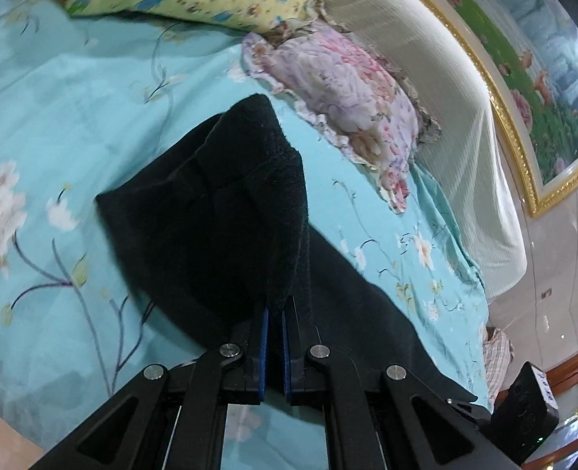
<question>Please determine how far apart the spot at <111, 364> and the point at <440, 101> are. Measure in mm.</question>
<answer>Straight line: 720mm.</answer>
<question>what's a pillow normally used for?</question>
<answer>It's used to support your head while resting or sleeping.</answer>
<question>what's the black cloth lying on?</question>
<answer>a light blue floral bed sheet</answer>
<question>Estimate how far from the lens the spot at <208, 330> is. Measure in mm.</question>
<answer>Estimated at 132mm.</answer>
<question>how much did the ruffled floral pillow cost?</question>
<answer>can't tell from the photo</answer>
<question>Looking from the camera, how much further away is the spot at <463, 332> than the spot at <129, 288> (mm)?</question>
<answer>Something like 396mm.</answer>
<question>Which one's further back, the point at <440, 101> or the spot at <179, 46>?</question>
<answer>My answer is the point at <440, 101>.</answer>
